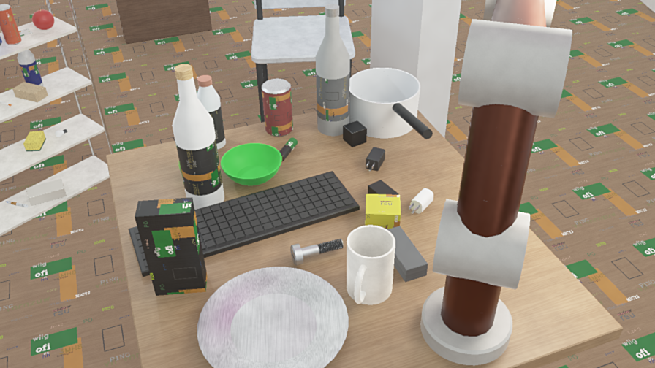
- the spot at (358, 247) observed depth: 108.5 centimetres
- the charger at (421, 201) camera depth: 123.7 centimetres
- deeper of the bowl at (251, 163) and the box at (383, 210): the bowl
